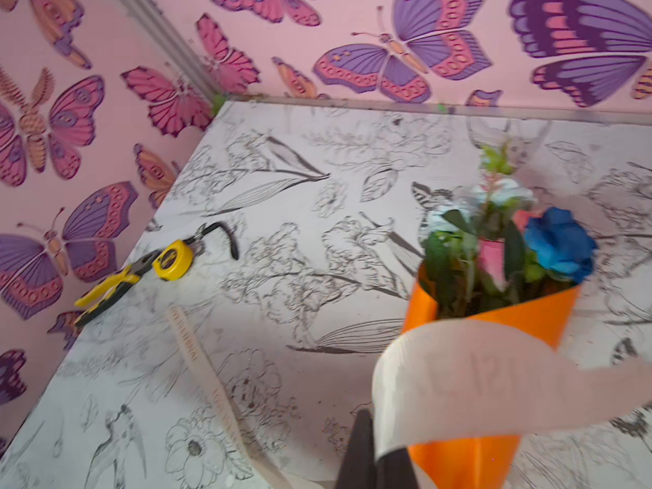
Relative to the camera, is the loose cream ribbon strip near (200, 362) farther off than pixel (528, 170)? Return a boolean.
True

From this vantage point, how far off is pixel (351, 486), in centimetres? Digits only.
7.0

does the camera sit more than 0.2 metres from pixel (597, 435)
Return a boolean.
True

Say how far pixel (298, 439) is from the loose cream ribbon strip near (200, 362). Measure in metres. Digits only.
0.185

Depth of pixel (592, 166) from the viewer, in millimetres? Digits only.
382

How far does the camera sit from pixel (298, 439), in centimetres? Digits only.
41.8

